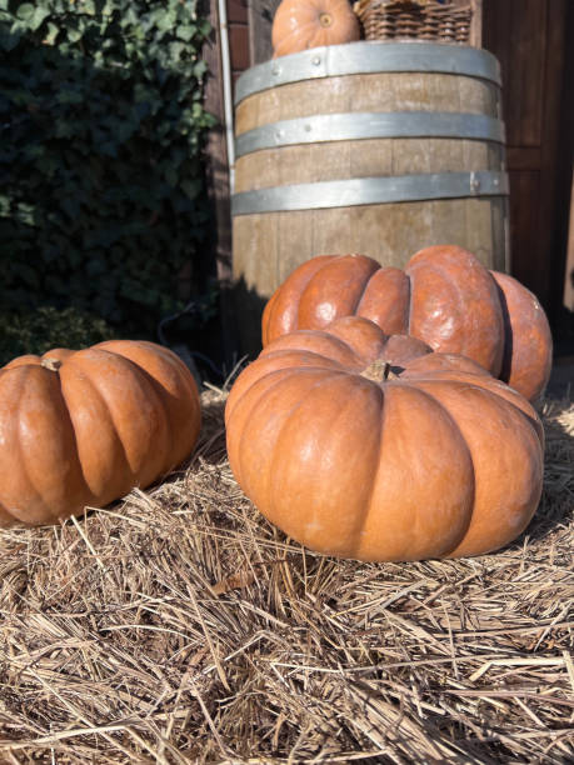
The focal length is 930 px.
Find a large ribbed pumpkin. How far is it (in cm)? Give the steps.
Location: (383, 446)
Edge pixels: (228, 406), (540, 486)
Size in pixels = √((540 − 228)² + (486 − 406)²) = 322 px
Actual size ≈ 44.0 cm
Depth = focal length × actual size ÷ size in pixels = 930 × 44.0 ÷ 322 = 127.1 cm
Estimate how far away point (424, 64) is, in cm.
186.2
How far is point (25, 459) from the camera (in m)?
1.37
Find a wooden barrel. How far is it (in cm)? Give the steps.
Location: (367, 159)
Edge pixels: (231, 209), (499, 111)
Size in pixels = √((499 − 231)² + (209 − 111)²) = 285 px
Actual size ≈ 58.1 cm
Depth = focal length × actual size ÷ size in pixels = 930 × 58.1 ÷ 285 = 189.6 cm
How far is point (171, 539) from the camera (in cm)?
132.1
